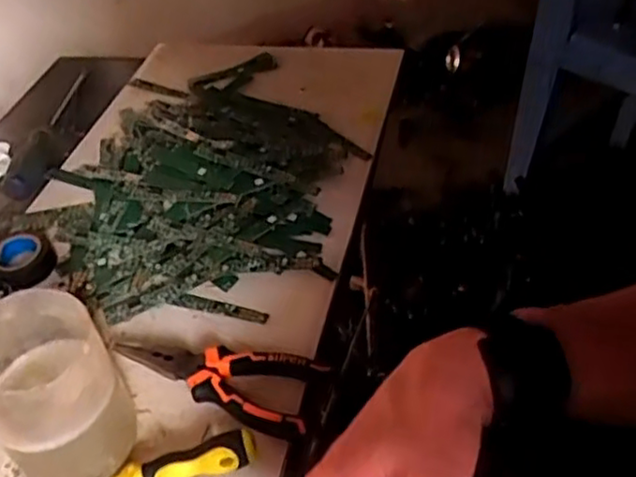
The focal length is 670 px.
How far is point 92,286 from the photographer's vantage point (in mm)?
510

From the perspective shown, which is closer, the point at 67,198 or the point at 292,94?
the point at 67,198

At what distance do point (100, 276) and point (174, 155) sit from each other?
0.127 metres

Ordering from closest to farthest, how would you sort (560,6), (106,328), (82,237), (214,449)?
(214,449)
(106,328)
(82,237)
(560,6)

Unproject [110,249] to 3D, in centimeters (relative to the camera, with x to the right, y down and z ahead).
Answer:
(-16.6, 0.9, 53.1)

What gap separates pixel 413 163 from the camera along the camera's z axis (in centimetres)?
118.0

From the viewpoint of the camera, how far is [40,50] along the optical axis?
4.262 feet

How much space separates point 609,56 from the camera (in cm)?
69.6

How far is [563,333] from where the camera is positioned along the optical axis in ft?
1.070

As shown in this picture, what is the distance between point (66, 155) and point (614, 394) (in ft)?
1.747

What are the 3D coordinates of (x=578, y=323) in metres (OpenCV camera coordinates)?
(0.127, 0.042, 0.330)

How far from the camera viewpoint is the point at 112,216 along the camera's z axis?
0.554m

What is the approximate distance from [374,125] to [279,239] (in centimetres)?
18.4

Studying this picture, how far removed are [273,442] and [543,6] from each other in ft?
1.706

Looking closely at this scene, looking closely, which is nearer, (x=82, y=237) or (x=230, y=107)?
(x=82, y=237)

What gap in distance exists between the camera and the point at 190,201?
1.785ft

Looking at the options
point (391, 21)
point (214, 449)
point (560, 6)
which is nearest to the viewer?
point (214, 449)

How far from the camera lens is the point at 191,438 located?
41.3cm

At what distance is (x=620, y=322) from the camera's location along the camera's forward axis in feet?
1.084

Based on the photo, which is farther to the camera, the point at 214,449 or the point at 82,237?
the point at 82,237

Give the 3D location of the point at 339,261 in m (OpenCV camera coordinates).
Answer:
(0.016, 0.018, 0.515)

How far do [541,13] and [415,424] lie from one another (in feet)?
1.765

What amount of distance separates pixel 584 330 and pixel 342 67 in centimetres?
42.5
